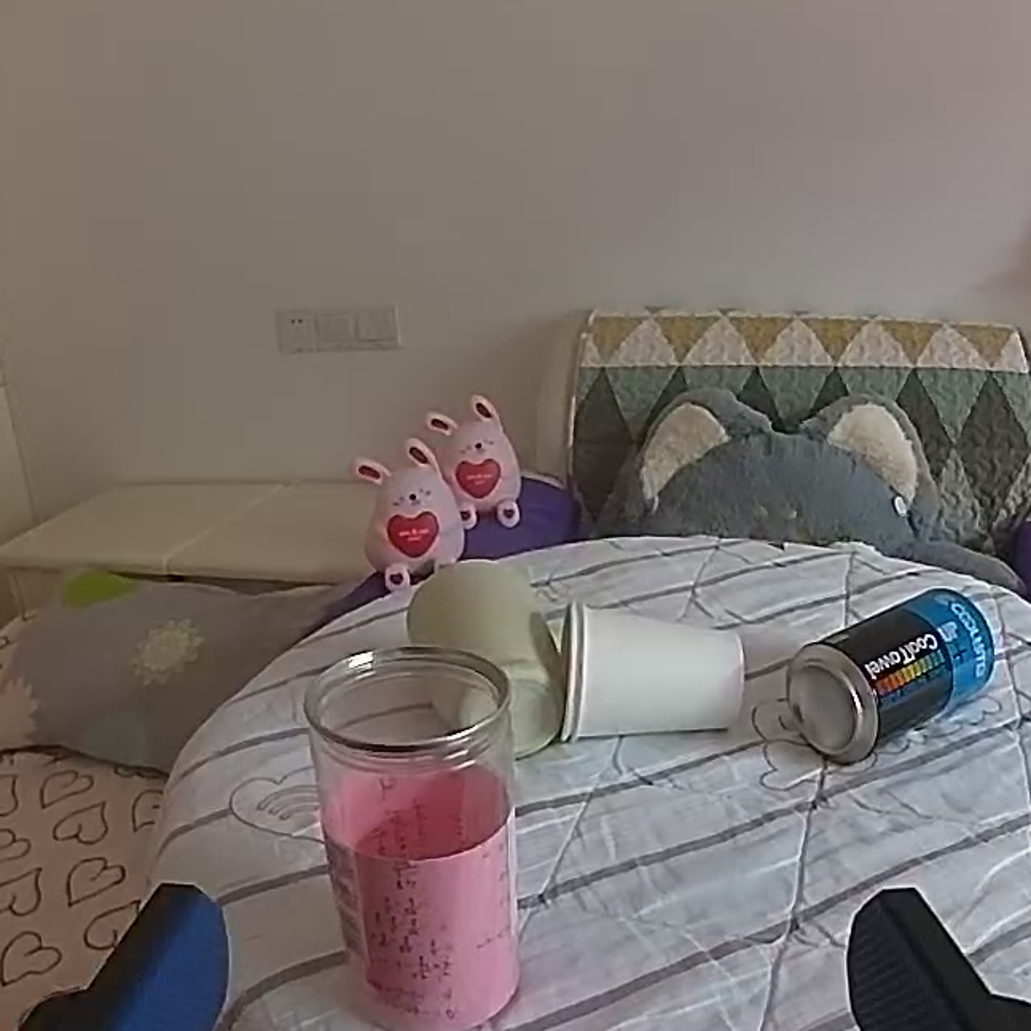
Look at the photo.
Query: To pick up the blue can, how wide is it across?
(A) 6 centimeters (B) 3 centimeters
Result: A
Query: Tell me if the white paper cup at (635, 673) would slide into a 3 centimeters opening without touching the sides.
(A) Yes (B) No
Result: B
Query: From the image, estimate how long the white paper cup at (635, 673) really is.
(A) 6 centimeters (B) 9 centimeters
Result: B
